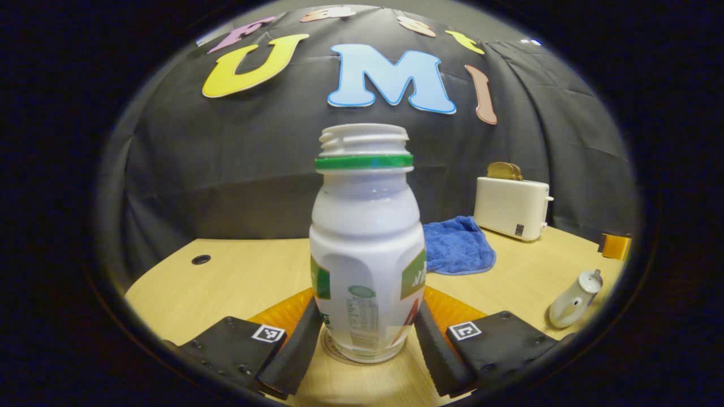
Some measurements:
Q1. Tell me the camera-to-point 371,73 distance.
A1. 37.0 centimeters

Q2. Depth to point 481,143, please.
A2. 47.5 centimeters

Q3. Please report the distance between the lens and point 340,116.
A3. 39.3 centimeters

